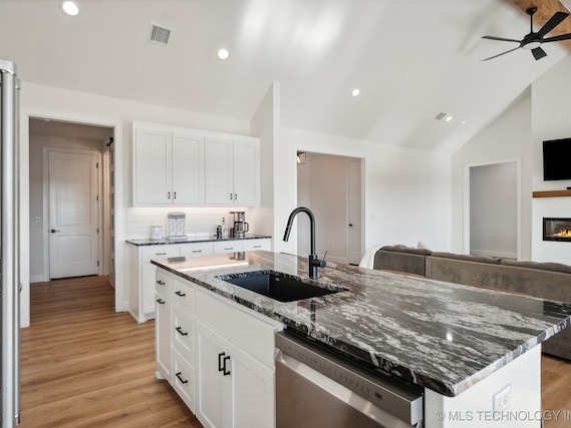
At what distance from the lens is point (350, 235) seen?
7790mm

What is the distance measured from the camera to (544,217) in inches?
236

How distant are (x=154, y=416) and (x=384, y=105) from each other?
5.50 m

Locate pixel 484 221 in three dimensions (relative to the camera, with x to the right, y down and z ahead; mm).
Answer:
(5179, 182, 8921)

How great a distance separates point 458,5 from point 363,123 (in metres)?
2.37

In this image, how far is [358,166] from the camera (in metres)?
7.61

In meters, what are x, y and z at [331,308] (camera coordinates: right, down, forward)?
(0.18, 0.36, 1.34)

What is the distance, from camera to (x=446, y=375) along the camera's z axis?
2.54 feet

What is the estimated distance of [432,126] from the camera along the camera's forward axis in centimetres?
698

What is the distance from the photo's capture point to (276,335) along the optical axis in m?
1.28

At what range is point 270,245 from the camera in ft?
17.1

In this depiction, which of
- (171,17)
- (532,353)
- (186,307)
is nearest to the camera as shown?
(532,353)

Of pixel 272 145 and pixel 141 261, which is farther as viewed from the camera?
pixel 272 145

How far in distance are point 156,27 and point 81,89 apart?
51.8 inches

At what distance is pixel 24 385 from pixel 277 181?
357 cm

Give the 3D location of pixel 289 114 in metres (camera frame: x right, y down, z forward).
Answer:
(0.07, -1.59, 5.57)

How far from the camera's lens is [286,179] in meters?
5.72

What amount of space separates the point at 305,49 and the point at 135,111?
237cm

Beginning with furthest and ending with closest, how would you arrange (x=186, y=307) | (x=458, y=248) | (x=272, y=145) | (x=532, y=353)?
(x=458, y=248), (x=272, y=145), (x=186, y=307), (x=532, y=353)

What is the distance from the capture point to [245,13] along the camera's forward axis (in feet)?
12.4

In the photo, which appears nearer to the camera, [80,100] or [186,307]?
[186,307]

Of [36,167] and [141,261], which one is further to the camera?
[36,167]

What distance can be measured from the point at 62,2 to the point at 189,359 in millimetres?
3426
